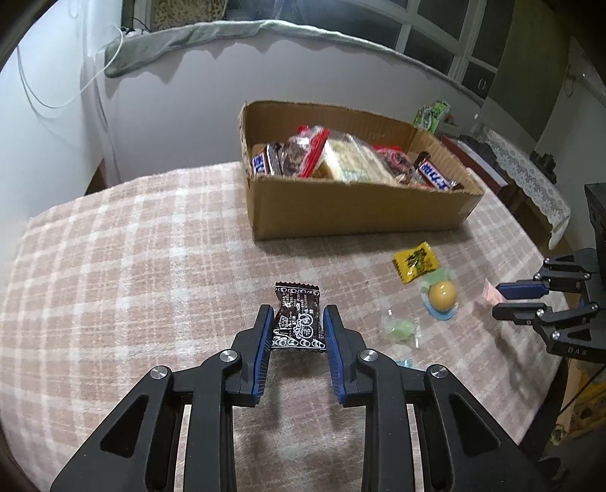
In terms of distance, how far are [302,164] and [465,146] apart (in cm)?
97.6

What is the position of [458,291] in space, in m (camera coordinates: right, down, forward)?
(0.158, 0.039, 0.189)

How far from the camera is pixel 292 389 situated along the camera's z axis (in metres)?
0.124

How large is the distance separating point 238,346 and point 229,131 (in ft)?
2.147

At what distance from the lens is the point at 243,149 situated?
158mm

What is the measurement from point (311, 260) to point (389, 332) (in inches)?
3.28

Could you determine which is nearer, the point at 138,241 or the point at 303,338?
the point at 303,338

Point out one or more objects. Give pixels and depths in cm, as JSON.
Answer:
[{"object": "pink checked tablecloth", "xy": [152, 265], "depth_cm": 15.8}, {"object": "dark brown snack packet", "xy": [299, 303], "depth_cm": 12.8}, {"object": "open cardboard box", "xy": [360, 212], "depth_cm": 17.9}]

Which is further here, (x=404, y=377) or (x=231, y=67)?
(x=231, y=67)

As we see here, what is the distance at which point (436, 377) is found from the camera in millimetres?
62

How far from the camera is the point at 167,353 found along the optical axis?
12.3cm

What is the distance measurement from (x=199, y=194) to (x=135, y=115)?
1.643ft

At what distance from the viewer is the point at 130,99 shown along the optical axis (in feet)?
1.262

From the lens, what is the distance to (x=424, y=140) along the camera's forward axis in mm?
282

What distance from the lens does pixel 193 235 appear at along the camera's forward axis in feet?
0.598

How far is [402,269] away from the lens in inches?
7.47

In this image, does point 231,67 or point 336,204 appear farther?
point 231,67

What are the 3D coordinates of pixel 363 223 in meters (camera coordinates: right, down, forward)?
(0.056, -0.024, 0.195)
